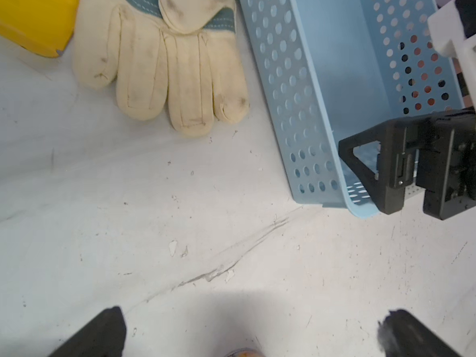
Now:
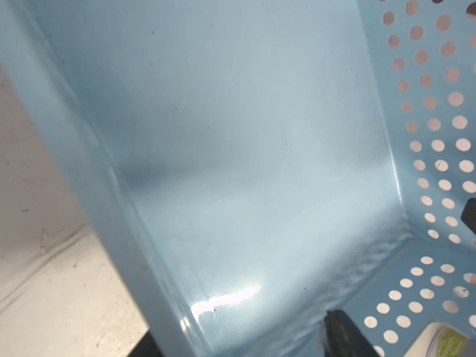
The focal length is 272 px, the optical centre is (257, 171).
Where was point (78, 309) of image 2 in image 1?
[280, 256]
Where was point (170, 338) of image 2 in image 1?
moved
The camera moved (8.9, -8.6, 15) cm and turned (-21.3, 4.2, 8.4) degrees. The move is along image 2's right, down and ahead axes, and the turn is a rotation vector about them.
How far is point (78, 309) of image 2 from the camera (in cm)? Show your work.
In image 1: (280, 256)
Lens distortion: small, but non-square pixels can throw off triangulation
Depth ≈ 12.7 cm
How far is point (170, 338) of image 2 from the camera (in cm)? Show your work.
In image 1: it moved, so can't triangulate
Depth ≈ 7.0 cm
